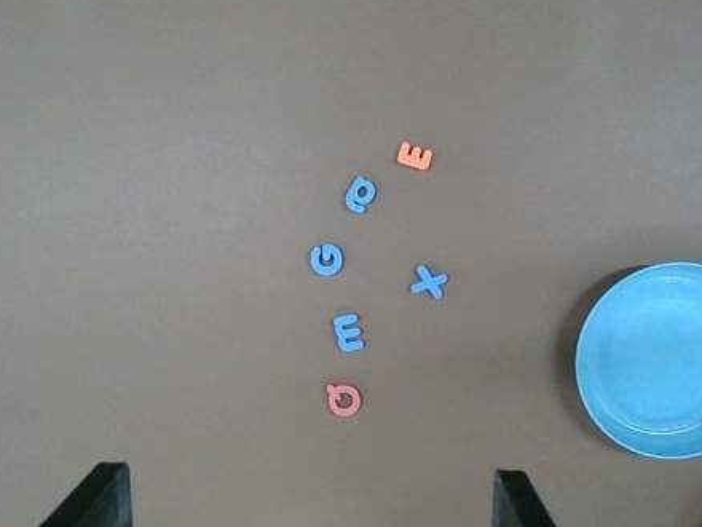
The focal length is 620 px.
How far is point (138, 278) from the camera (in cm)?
64.4
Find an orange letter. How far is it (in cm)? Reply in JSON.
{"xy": [412, 155], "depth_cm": 62.0}
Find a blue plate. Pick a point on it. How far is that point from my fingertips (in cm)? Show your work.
Where the fingertips would meet: at (312, 499), depth ≈ 16.4 cm
Blue plate: at (677, 353), depth ≈ 62.7 cm
Ahead = object depth − fingertip depth = 62.7 − 16.4 = 46.3 cm
Right of the fingertips ≈ 34.3 cm
Down from the fingertips ≈ 2.8 cm
Straight-line distance = √(ahead² + right² + down²) = √(46.3² + 34.3² + 2.8²) = 57.7 cm
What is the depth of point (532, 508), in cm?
12.9
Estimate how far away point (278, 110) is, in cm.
62.6
